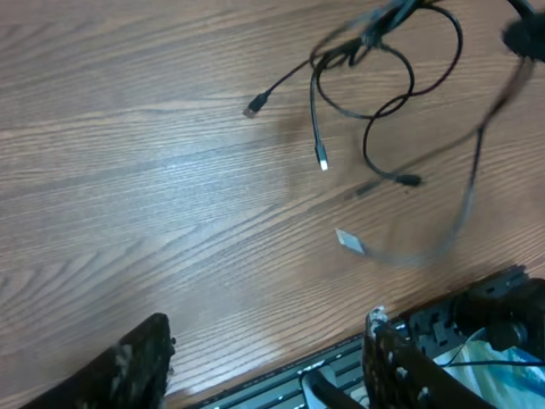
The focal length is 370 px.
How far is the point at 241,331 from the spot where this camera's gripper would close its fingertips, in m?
0.40

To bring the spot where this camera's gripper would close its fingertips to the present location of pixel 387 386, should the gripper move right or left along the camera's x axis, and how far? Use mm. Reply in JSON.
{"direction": "right", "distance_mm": 26}

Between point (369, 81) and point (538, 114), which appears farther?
point (538, 114)

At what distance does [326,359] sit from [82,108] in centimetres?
43.8

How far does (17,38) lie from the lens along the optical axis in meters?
0.43

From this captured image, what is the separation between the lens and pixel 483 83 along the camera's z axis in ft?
2.14

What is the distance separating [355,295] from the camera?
1.714ft

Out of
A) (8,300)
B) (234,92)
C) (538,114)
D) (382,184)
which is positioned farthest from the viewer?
(538,114)

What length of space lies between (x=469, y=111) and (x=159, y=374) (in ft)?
2.26

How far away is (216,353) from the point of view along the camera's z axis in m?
0.46

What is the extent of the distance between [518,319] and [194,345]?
1.232 feet

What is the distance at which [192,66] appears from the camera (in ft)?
1.61

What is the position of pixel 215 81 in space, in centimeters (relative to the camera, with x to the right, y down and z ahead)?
(-7.7, -16.6, 49.9)

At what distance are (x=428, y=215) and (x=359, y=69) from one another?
0.25 m

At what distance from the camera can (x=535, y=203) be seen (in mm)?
654

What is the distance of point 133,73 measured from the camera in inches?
18.36

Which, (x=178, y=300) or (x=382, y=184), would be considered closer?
(x=178, y=300)

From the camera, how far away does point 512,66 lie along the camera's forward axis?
2.238ft

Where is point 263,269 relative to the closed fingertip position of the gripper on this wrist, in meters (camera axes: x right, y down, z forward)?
(-0.010, 0.052, 0.391)

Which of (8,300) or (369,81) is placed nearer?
(8,300)

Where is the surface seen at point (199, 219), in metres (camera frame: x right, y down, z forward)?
(-0.093, 0.019, 0.468)

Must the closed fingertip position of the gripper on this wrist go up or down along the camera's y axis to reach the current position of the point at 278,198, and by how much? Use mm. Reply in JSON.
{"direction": "up", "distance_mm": 42}

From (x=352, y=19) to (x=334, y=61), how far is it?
8.5cm

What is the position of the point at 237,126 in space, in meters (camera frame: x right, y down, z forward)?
(-0.047, -0.105, 0.500)

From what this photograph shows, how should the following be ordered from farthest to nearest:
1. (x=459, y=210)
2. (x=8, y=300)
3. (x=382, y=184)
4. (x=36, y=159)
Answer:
(x=459, y=210) → (x=382, y=184) → (x=36, y=159) → (x=8, y=300)

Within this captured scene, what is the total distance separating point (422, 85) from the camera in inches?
23.96

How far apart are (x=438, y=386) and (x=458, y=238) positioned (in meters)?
0.59
